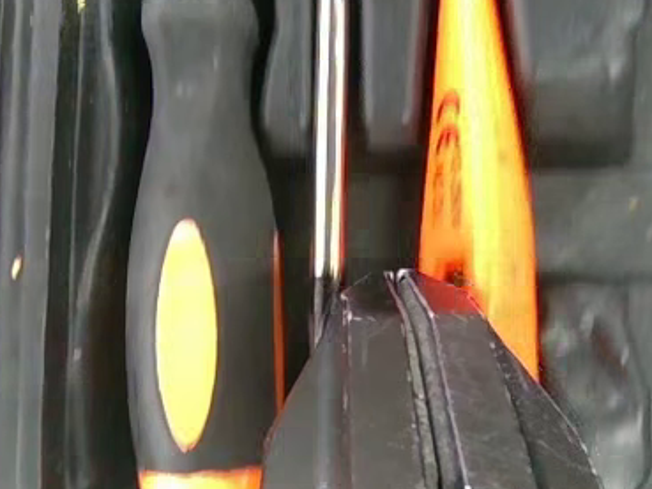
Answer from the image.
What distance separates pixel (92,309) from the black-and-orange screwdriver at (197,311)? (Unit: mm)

20 mm.

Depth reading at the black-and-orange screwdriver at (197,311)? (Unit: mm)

100 mm.

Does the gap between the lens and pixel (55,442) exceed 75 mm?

Yes.

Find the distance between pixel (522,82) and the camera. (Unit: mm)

101 mm.

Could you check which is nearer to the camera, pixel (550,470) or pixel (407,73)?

Pixel (550,470).

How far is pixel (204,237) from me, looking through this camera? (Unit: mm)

102 mm.

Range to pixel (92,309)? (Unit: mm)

109 mm.

